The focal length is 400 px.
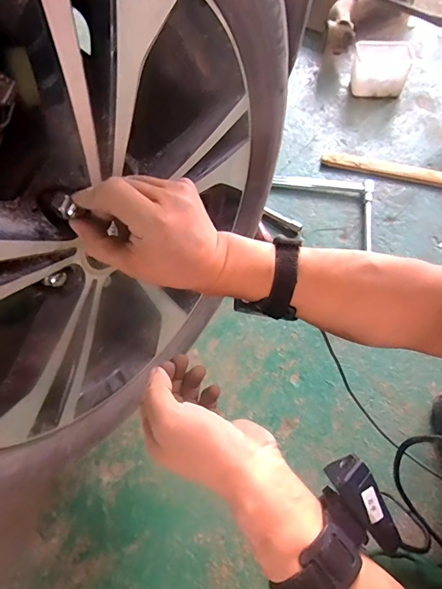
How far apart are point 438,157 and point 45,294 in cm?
104.2

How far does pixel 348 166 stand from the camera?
99.6 centimetres

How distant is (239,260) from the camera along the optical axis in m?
0.349

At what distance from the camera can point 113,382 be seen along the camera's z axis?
51.3cm

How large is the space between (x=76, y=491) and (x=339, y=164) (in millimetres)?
914

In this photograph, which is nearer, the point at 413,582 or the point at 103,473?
the point at 413,582

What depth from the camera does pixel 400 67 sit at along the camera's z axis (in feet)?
3.468

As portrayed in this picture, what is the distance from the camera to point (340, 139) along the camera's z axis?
3.503ft

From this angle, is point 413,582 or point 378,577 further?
point 413,582

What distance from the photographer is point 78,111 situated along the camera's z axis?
282 millimetres

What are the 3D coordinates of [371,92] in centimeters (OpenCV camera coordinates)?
(42.9, -57.1, 112.7)

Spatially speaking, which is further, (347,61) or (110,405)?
(347,61)

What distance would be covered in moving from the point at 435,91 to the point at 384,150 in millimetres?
309

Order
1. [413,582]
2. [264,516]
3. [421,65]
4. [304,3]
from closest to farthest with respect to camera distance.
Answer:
[264,516] < [413,582] < [304,3] < [421,65]

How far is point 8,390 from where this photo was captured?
371 millimetres

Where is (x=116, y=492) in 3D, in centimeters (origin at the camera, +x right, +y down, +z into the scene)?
(-17.2, 33.0, 65.9)

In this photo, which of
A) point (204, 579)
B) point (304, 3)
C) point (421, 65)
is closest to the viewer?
point (304, 3)

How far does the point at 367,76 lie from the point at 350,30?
0.521ft

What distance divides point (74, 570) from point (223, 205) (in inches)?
23.28

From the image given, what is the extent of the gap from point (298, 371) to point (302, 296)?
42.7cm

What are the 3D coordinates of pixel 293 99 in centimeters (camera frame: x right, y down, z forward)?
(21.0, -55.5, 114.9)

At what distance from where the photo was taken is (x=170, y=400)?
0.294 m

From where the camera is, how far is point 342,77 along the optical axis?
1.206 meters
